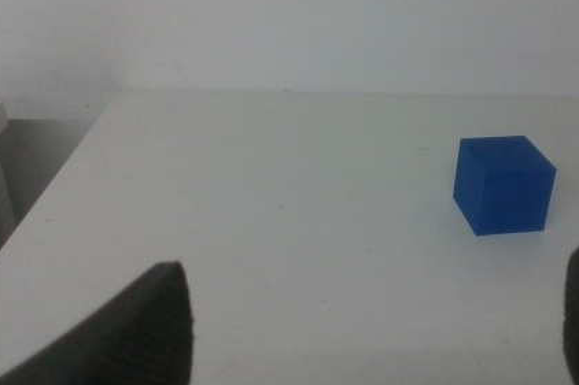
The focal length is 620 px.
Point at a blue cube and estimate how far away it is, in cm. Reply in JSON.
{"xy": [505, 173], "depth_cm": 41.8}
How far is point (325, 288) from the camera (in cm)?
39.1
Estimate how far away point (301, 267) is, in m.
0.408
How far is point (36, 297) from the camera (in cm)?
37.7
